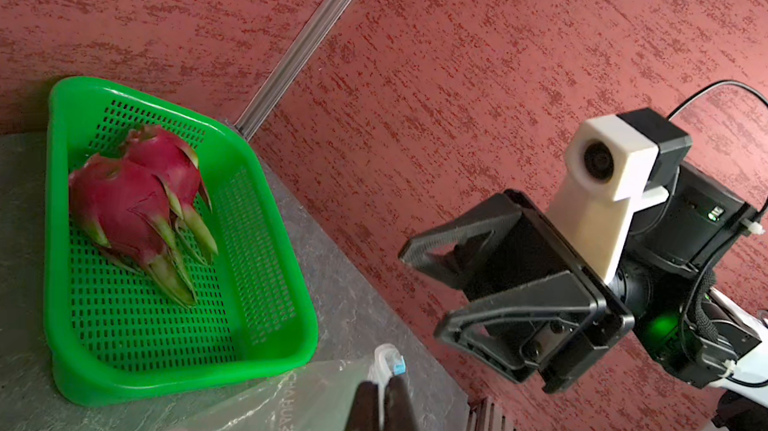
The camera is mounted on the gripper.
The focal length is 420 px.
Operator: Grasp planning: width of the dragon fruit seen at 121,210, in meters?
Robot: 0.086 meters.
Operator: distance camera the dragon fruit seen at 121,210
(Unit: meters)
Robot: 0.437 meters.
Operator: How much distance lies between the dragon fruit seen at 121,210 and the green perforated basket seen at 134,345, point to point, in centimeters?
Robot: 12.9 centimeters.
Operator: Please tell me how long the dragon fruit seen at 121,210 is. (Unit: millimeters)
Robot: 174 millimeters.
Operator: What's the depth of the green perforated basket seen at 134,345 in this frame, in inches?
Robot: 16.8 inches.
